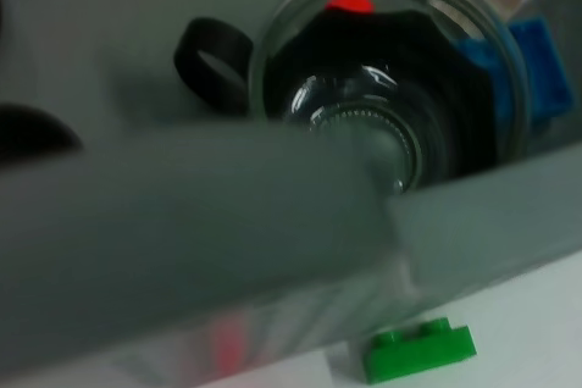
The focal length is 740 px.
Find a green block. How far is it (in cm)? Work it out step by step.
Pixel: (438, 345)
Edges: (363, 362), (469, 334)
Size in the image = sqrt((469 - 363)**2 + (362 - 334)**2) = 110 px
Real size ~ 3.3 cm
Depth = focal length * real size / size in the image = 740 * 3.3 / 110 = 22.2 cm
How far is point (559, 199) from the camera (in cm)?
7.9
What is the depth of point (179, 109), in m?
0.240
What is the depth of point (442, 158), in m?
0.235
